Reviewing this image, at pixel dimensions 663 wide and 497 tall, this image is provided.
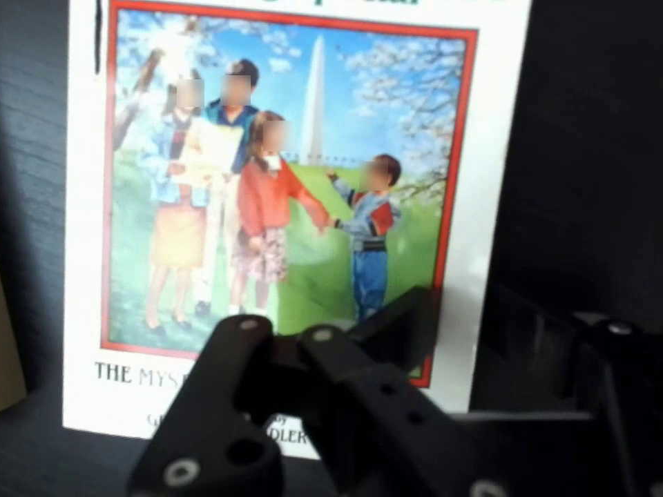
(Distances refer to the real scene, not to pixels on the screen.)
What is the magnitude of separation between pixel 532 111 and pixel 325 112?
62 millimetres

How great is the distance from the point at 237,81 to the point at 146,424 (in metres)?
0.113

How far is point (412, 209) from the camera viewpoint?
0.152m

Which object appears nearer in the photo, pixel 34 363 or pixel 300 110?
pixel 300 110

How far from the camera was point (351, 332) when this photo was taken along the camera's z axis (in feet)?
0.422

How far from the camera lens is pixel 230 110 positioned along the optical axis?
0.152 metres

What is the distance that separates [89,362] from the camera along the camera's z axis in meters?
0.168

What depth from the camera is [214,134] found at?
0.503 feet

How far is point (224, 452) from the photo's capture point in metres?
0.087

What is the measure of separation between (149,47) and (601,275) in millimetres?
153

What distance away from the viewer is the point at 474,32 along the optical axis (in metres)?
0.142

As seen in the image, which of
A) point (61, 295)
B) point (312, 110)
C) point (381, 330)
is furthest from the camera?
point (61, 295)

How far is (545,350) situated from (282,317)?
0.078 m

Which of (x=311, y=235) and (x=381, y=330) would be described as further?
(x=311, y=235)

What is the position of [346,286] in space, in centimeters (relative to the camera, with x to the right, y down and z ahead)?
(0.5, 1.2, 15.5)

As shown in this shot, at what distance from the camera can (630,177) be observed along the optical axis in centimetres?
14.9

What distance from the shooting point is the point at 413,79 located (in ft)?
0.476

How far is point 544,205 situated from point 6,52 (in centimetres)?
17.8

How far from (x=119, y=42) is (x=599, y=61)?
0.462ft

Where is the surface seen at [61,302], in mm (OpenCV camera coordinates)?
(-93, 19, 181)

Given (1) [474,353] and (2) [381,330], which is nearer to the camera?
(2) [381,330]

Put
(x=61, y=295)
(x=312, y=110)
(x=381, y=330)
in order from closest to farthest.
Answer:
(x=381, y=330) → (x=312, y=110) → (x=61, y=295)

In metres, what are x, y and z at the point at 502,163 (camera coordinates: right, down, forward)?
(0.051, -0.025, 0.148)
